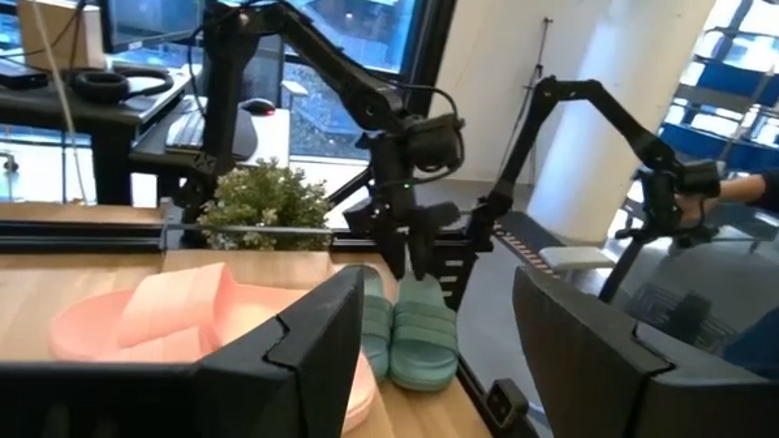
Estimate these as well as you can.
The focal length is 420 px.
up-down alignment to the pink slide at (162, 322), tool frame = down by 5.5 in
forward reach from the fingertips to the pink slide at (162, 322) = 6.9 in
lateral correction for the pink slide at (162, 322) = left
